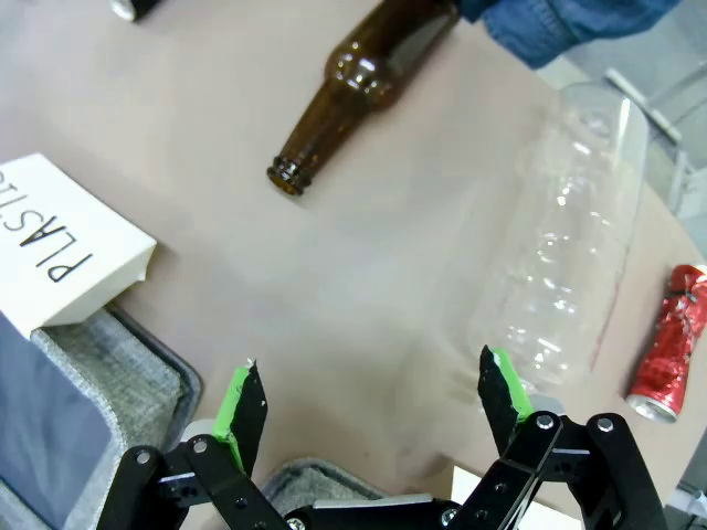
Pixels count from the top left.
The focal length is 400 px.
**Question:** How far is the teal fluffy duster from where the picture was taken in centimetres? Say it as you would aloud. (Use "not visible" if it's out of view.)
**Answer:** not visible

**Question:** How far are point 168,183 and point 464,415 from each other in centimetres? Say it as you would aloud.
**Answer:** twenty-five centimetres

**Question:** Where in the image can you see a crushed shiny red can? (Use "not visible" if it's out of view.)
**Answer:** 671,343

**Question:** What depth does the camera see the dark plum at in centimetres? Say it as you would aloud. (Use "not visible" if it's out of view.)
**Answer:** not visible

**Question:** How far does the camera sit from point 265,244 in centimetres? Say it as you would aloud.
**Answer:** twenty-five centimetres

